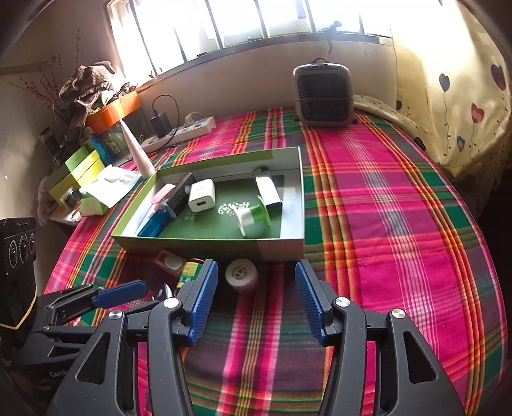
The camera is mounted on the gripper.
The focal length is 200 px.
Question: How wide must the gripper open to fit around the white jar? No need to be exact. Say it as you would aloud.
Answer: Three centimetres.

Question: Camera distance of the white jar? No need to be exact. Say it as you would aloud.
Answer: Sixteen centimetres.

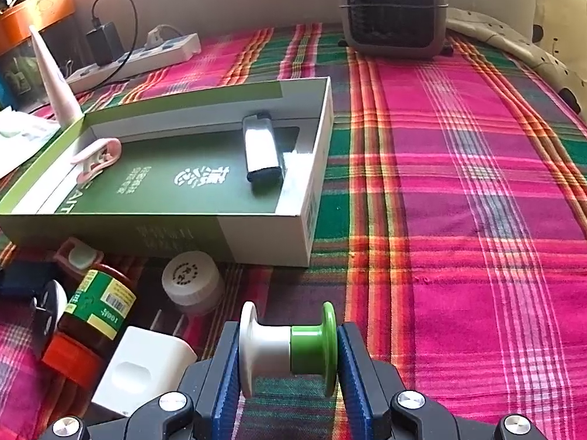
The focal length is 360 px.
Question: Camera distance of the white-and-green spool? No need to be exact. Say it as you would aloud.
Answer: Eleven centimetres.

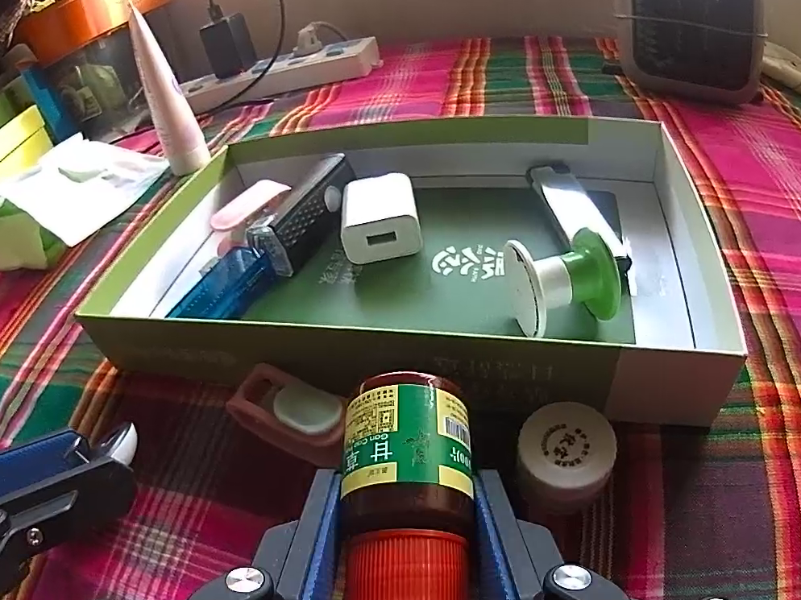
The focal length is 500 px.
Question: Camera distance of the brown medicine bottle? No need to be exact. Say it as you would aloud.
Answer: Eleven centimetres.

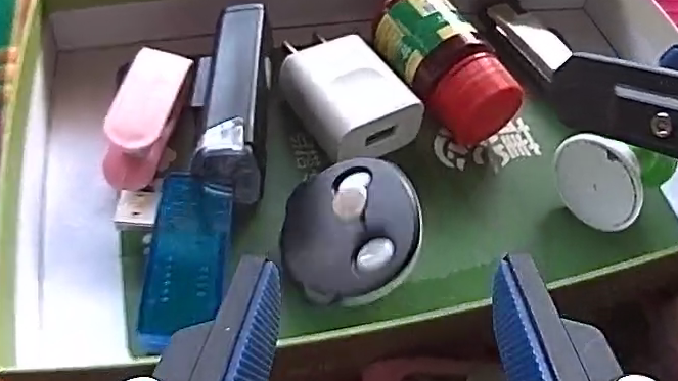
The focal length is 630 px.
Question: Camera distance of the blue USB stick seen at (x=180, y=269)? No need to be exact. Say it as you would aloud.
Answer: Sixteen centimetres.

